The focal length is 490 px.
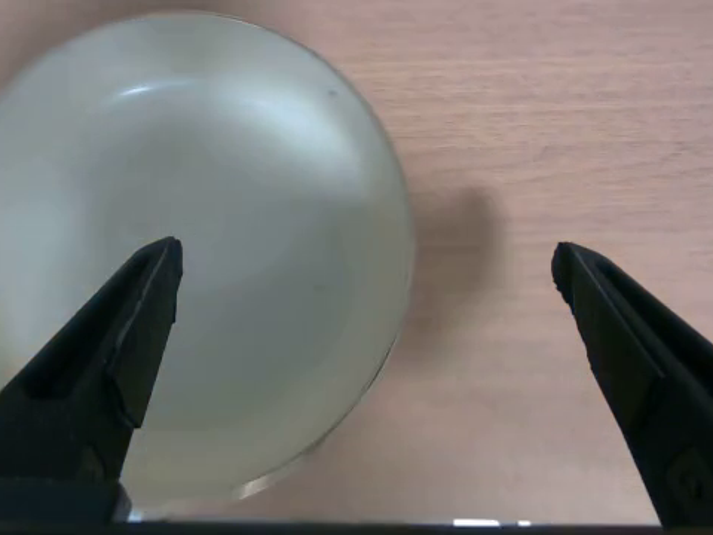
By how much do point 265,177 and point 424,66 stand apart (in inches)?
2.75

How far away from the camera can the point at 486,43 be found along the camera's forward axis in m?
0.173

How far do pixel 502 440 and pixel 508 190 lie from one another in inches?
3.06

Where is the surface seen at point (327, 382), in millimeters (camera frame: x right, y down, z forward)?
(-9, 35, 149)

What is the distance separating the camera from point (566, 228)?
0.521ft

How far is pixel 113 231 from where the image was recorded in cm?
15.2

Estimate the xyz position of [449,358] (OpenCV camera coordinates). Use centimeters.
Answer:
(2.8, 2.8, 14.9)

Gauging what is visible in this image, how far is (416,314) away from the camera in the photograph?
0.501ft

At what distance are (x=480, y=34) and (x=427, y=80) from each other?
0.088ft

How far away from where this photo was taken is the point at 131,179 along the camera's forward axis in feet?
0.496

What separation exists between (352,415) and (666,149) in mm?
134

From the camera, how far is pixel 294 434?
14.5 centimetres

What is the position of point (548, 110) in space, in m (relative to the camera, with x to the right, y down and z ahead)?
(0.065, -0.053, 0.168)

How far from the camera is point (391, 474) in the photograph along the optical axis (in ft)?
0.466

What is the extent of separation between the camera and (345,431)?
0.145 metres

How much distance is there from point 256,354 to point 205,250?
3.7 centimetres

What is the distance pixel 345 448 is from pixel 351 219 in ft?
0.228

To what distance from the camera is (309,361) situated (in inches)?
5.96
